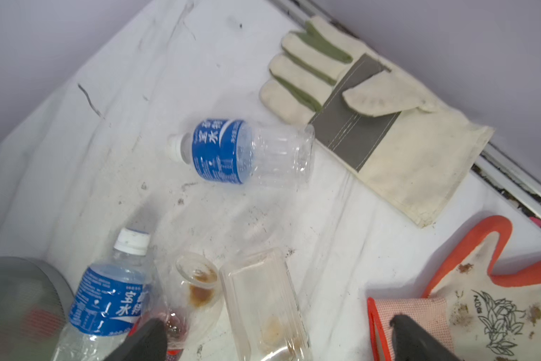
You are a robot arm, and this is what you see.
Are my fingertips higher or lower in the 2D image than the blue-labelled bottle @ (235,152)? lower
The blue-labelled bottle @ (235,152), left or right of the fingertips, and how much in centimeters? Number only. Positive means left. +3.6
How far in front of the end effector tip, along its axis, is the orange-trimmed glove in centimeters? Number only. 6.8
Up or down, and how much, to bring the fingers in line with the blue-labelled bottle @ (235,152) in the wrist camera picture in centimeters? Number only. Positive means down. -1.5
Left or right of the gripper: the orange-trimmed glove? right
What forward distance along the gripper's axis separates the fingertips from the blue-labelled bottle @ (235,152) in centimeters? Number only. 16.2
